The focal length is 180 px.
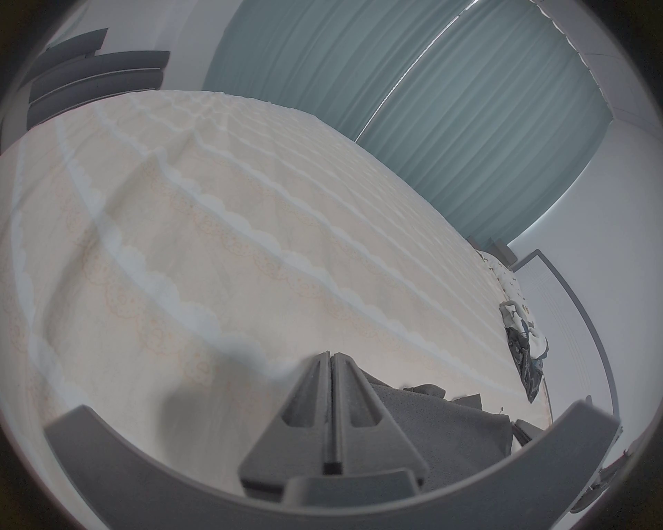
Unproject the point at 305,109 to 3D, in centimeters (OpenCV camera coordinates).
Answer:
(-20.3, -122.3, 112.4)

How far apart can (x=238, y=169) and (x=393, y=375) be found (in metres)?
0.248

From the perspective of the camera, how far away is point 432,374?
144 millimetres

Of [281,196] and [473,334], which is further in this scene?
[473,334]

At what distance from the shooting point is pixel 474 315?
0.310 meters

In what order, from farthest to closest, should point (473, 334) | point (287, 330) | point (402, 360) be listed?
point (473, 334) → point (402, 360) → point (287, 330)

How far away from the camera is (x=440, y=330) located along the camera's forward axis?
0.647 ft

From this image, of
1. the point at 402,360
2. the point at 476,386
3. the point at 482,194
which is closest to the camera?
the point at 402,360

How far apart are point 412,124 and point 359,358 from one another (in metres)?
1.532

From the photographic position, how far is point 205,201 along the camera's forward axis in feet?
0.400

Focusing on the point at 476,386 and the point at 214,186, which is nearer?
the point at 214,186

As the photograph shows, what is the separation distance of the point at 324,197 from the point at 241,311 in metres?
0.187

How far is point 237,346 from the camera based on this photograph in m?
0.082

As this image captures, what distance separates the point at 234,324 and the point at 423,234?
0.447 meters

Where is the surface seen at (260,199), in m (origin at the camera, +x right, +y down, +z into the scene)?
(-0.068, -0.064, 0.161)

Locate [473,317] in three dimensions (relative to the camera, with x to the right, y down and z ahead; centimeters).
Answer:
(29.6, 10.8, 30.2)

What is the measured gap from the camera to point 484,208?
1223 mm

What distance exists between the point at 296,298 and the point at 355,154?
71.6 centimetres

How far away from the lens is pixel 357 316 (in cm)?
14.0

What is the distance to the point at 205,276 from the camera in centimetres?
9.3

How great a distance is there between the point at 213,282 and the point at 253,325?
35 mm

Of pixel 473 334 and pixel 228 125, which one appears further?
pixel 473 334

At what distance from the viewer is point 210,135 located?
18.3 cm
